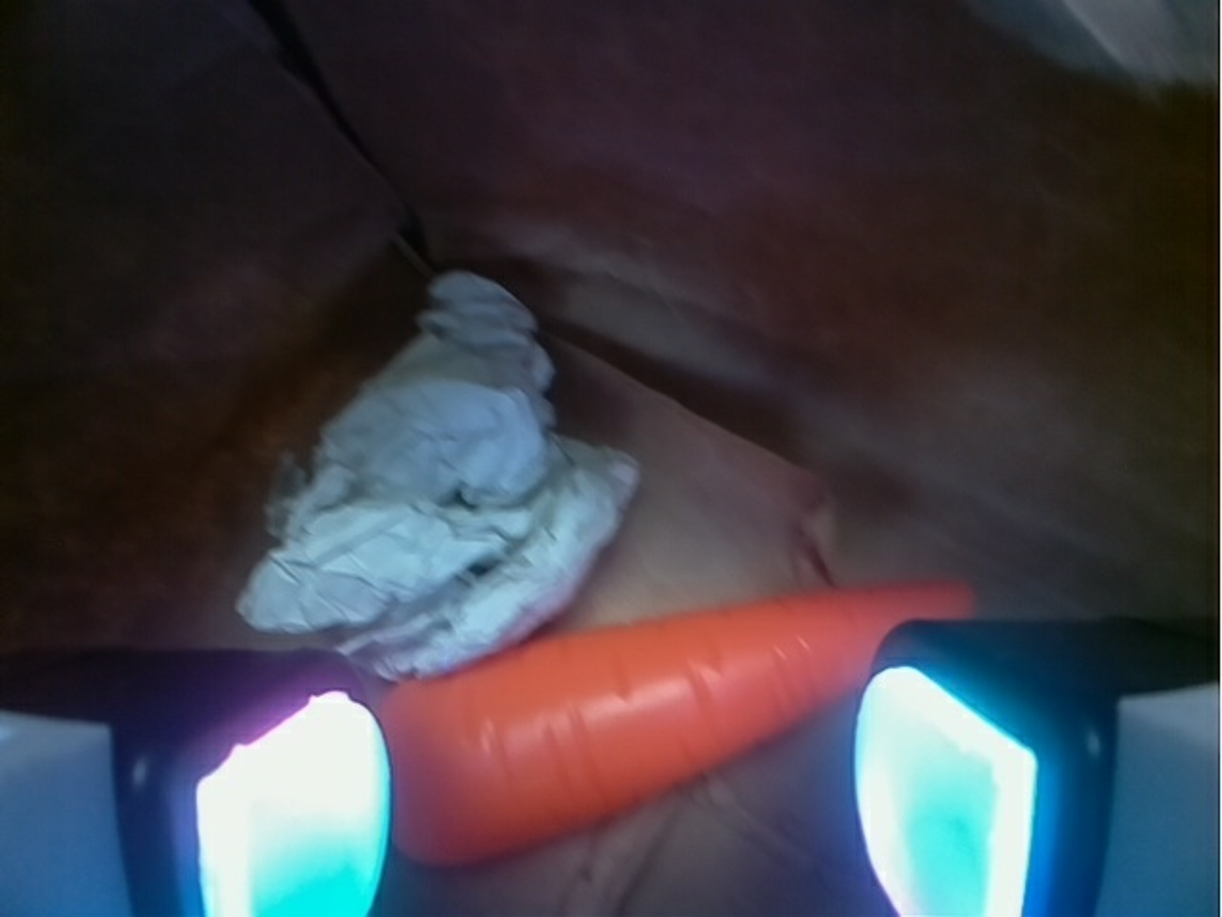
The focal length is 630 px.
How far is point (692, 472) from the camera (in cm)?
12.0
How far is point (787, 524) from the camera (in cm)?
11.5
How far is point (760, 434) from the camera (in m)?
0.121
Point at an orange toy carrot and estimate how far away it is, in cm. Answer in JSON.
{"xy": [527, 746], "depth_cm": 8.9}
